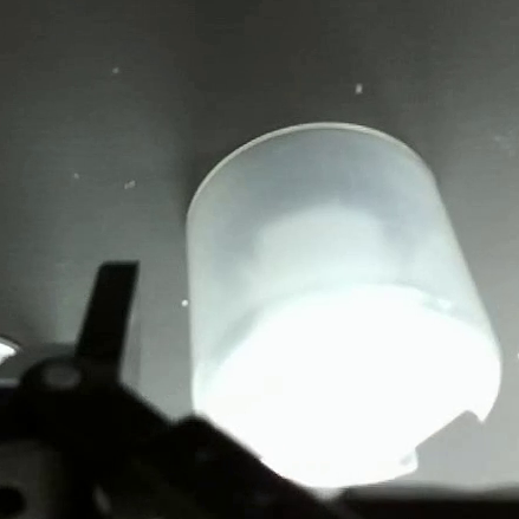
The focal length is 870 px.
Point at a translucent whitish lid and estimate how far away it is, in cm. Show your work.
Position in the image: (331, 209)
Opposite edges: (253, 140), (386, 479)
Size in pixels = √((386 - 253)² + (479 - 140)²) = 364 px
True size ≈ 7.5 cm
Distance from the camera = focal length × true size / size in pixels = 870 × 7.5 / 364 = 17.9 cm
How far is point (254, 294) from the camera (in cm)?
16.3
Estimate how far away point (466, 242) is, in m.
0.21
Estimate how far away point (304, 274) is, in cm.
16.0
